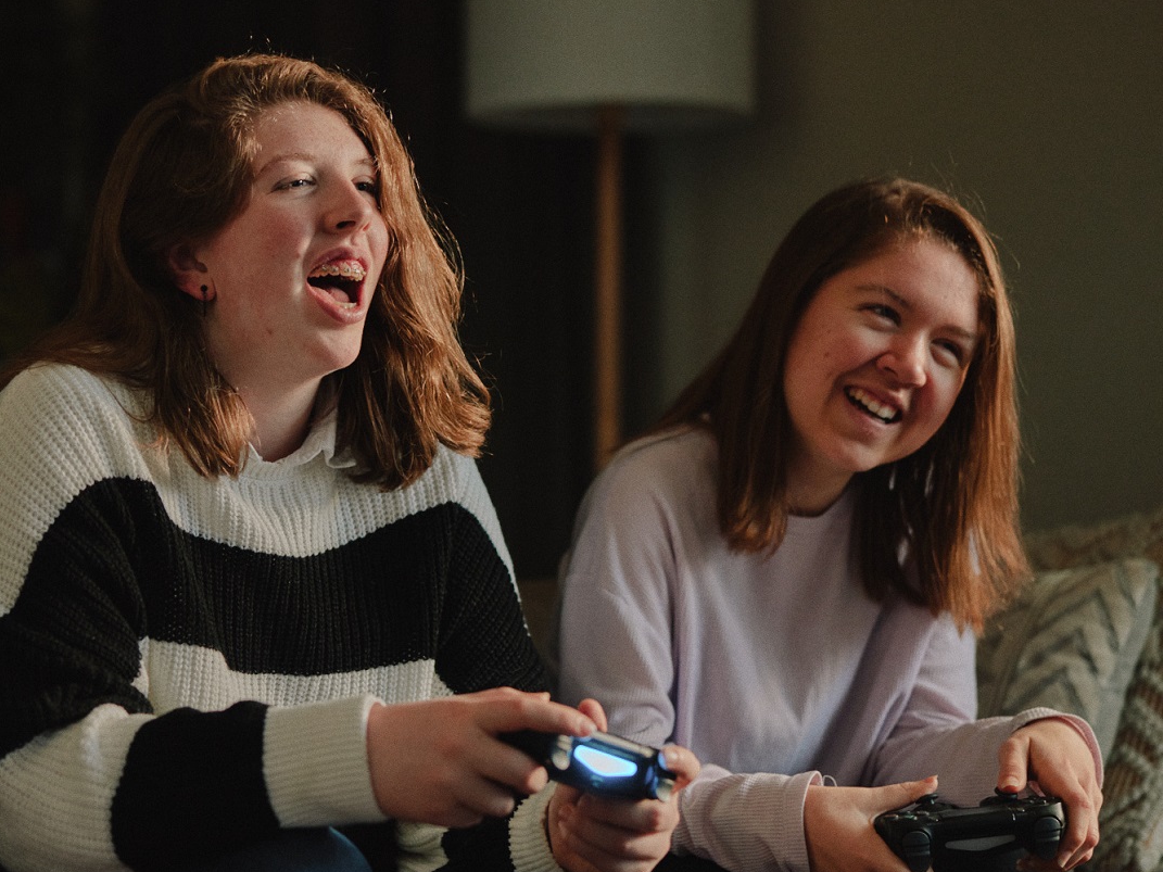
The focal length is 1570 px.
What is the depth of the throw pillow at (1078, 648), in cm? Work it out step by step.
Edges: (1156, 568), (1099, 747)
Physical size ≈ 19.8 cm
Size in pixels = sqrt((1156 - 1099)^2 + (747 - 568)^2) = 188 px
Distance from the camera = focal length * physical size / size in pixels = 1570 * 19.8 / 188 = 165.4 cm
